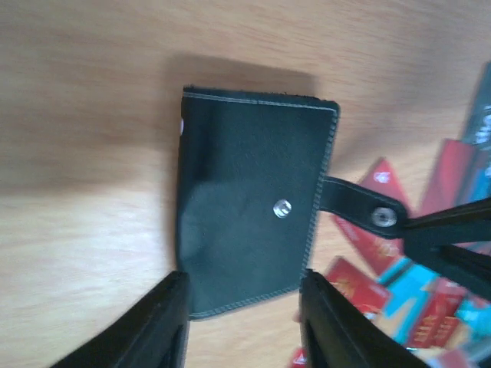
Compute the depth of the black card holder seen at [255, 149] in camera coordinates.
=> 130 mm
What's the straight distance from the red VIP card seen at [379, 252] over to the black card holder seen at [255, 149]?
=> 147 mm
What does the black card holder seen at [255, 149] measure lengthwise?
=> 104 mm
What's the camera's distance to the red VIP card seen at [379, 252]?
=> 221 mm
